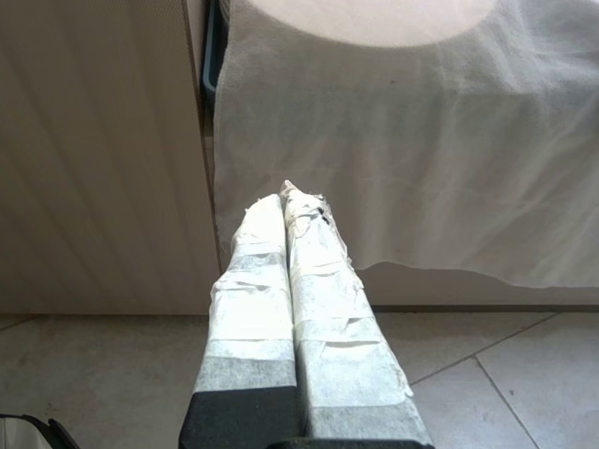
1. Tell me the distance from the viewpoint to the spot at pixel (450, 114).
Close to 37.4 centimeters.
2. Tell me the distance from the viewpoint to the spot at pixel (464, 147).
Close to 40.0 centimeters.
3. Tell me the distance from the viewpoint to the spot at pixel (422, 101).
Close to 36.4 centimeters.
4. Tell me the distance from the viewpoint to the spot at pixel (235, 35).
Close to 34.6 centimeters.
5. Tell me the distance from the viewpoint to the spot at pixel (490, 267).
Close to 55.8 centimeters.
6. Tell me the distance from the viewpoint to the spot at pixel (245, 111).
Close to 36.3 centimeters.
